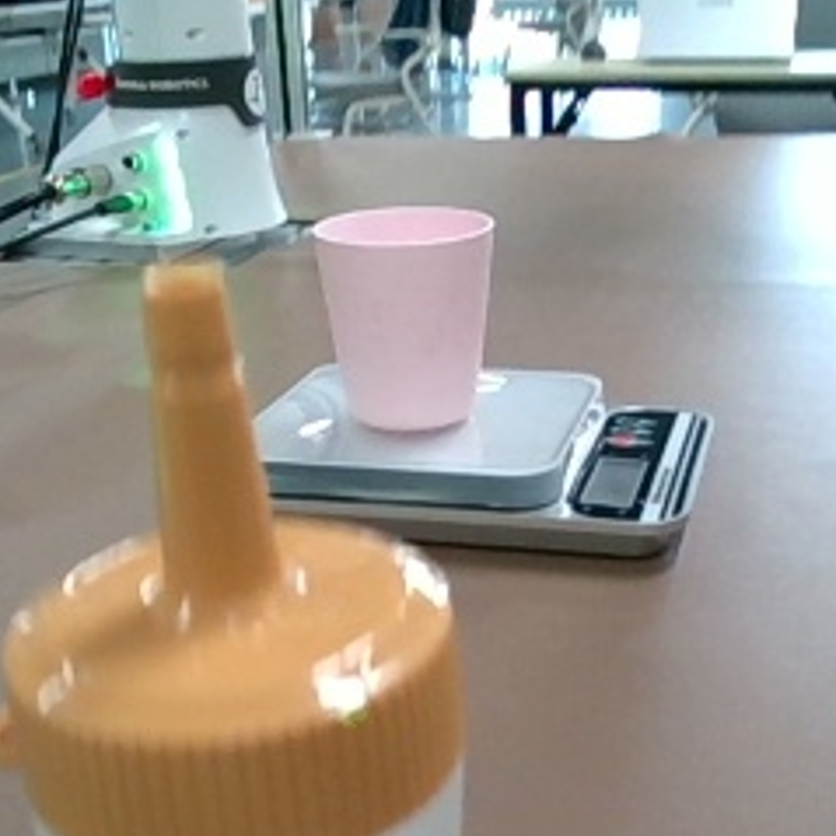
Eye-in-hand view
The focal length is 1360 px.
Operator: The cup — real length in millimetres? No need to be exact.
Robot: I'd guess 94 mm.
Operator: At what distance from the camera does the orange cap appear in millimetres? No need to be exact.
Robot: The orange cap sits about 139 mm away.
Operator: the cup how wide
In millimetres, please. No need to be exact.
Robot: 64 mm wide.
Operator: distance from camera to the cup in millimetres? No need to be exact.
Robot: It's about 542 mm away.
